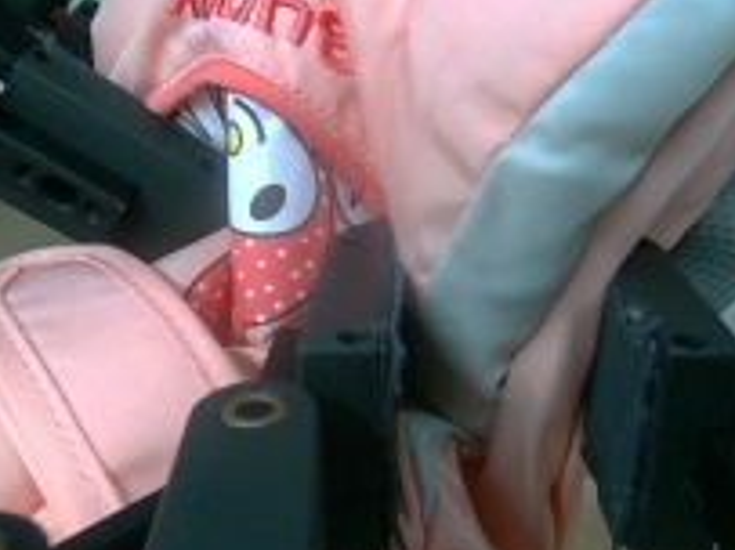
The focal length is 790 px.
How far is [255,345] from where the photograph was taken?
10.2 cm

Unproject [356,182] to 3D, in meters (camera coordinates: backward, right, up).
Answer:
(-0.106, -0.001, 0.012)

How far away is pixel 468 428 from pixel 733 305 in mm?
42

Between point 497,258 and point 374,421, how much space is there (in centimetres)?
2.3

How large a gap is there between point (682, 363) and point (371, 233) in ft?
0.141

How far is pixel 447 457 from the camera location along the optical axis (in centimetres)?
9.5

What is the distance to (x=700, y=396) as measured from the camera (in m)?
0.072

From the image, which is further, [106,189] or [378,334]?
[106,189]

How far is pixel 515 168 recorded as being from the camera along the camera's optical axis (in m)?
0.080

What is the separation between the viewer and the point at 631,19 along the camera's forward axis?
0.233 ft

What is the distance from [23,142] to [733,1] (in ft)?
0.291

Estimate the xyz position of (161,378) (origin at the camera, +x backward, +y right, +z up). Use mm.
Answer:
(-93, -24, -12)

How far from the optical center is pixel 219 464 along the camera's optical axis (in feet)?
0.201

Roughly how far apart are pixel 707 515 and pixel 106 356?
0.220 feet

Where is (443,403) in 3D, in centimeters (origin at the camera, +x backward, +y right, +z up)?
(-9.8, 1.0, -1.6)

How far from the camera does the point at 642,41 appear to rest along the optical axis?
7.2 centimetres

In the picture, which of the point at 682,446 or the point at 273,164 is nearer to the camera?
the point at 682,446

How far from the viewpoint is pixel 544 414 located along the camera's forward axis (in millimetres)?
92

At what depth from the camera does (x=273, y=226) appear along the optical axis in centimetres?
10.3

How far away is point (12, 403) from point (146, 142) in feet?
0.136
